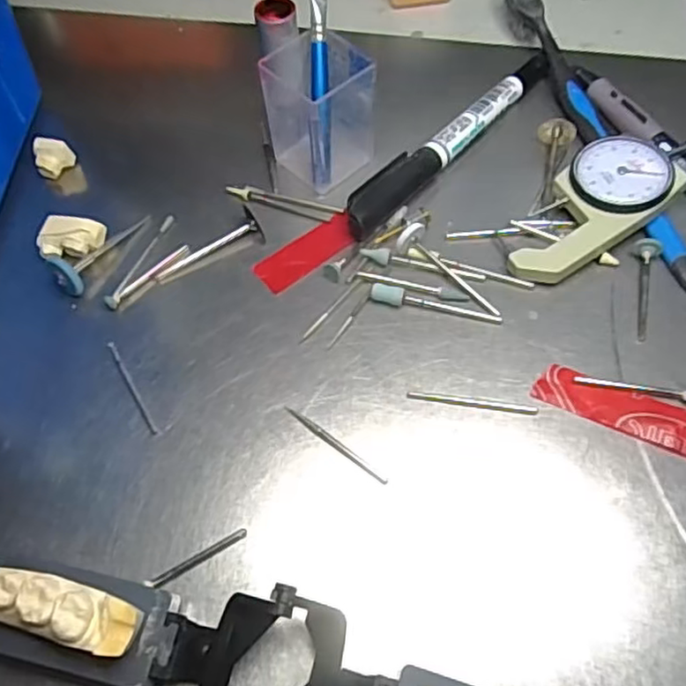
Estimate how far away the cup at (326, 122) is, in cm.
26.6
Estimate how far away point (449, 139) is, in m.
0.28
